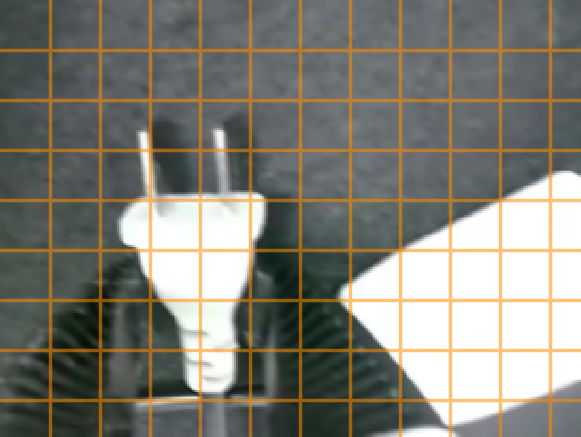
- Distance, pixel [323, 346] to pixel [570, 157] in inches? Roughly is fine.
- 2 in
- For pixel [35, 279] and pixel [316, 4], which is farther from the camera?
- pixel [35, 279]
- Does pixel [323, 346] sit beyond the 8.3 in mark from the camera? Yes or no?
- no
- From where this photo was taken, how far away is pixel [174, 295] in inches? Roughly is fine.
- 4 in
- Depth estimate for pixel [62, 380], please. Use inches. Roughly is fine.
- 4 in
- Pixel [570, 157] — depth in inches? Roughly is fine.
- 4 in
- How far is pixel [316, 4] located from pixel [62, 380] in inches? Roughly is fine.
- 3 in
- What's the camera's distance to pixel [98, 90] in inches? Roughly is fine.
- 4 in
